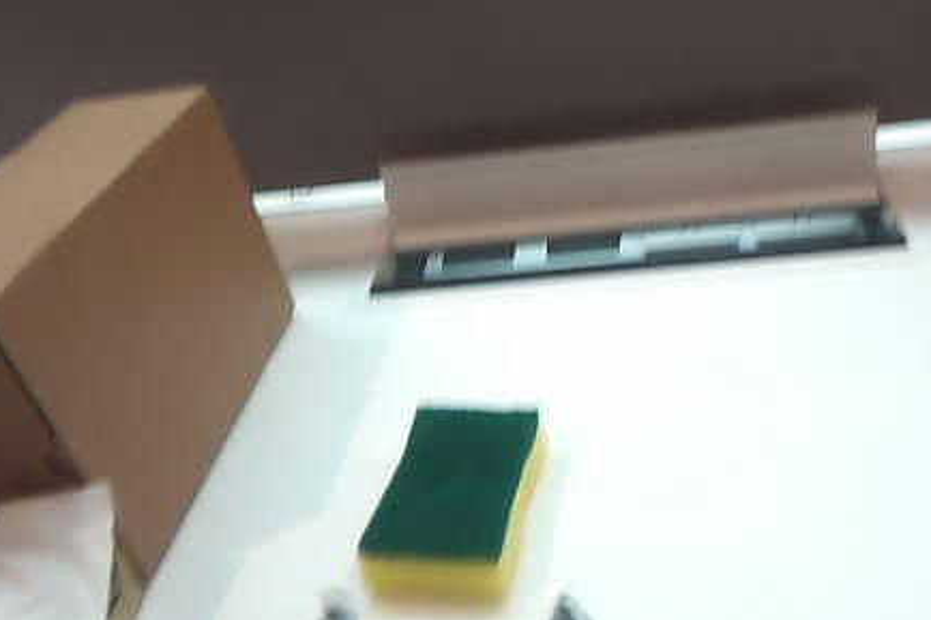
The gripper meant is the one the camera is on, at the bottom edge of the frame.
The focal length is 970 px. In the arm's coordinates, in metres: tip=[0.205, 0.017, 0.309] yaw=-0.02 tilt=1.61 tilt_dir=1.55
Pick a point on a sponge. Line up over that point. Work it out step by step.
Sponge: at (455, 500)
Spot straight below the gripper: below the image
Offset right in the image ~ -0.082 m
Offset up in the image ~ 0.283 m
Image right, in the arm's axes = (cos(yaw), sin(yaw)) = (cos(-0.02), sin(-0.02)) = (1.000, -0.020)
Image up, in the arm's axes = (-sin(yaw), cos(yaw)) = (0.020, 1.000)
Move = offset right * image right + offset up * image up = -0.082 * (1.000, -0.020) + 0.283 * (0.020, 1.000) = (-0.076, 0.285) m
New position = tip + move = (0.205, 0.017) + (-0.076, 0.285) = (0.129, 0.302) m
Distance to move = sqrt((-0.076)**2 + 0.285**2) = 0.295 m
Lined up before the move (within 0.02 m)? 0.295 >= 0.02, so no
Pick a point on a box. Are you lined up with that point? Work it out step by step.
Box: at (76, 312)
Spot straight below the gripper: below the image
Offset right in the image ~ -0.242 m
Offset up in the image ~ 0.309 m
Image right, in the arm's axes = (cos(yaw), sin(yaw)) = (cos(-0.02), sin(-0.02)) = (1.000, -0.020)
Image up, in the arm's axes = (-sin(yaw), cos(yaw)) = (0.020, 1.000)
Move = offset right * image right + offset up * image up = -0.242 * (1.000, -0.020) + 0.309 * (0.020, 1.000) = (-0.236, 0.314) m
New position = tip + move = (0.205, 0.017) + (-0.236, 0.314) = (-0.031, 0.331) m
Distance to move = sqrt((-0.236)**2 + 0.314**2) = 0.393 m
Lined up (within 0.02 m)? 0.393 >= 0.02, so no
